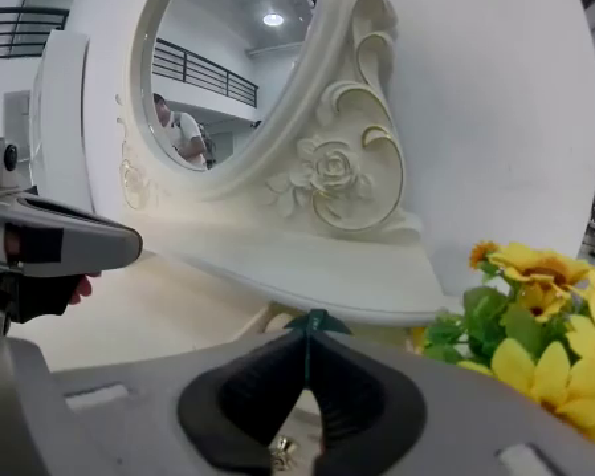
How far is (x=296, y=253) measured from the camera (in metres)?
0.24

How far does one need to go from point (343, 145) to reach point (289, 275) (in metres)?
0.16

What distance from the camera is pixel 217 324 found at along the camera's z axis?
0.25 m

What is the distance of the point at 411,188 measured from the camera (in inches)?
8.92

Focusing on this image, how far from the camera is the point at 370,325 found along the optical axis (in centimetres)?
14.5

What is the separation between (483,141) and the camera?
17.3 centimetres

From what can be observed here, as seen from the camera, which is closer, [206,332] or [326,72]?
[326,72]

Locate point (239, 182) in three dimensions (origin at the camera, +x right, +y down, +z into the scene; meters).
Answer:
(-0.088, -0.083, 0.288)

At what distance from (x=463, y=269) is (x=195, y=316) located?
15.06 inches

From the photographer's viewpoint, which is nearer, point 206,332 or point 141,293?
point 206,332

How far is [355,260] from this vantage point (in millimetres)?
217

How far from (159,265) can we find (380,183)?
45.0 centimetres

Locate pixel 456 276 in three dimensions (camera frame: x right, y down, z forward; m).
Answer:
(0.225, 0.056, 0.233)

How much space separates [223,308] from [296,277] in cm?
15.3

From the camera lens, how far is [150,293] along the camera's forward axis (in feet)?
0.98

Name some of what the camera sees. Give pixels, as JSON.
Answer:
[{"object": "small metal knob", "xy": [282, 450]}]

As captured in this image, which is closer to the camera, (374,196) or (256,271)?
(256,271)

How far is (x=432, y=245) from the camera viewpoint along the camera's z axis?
0.23 m
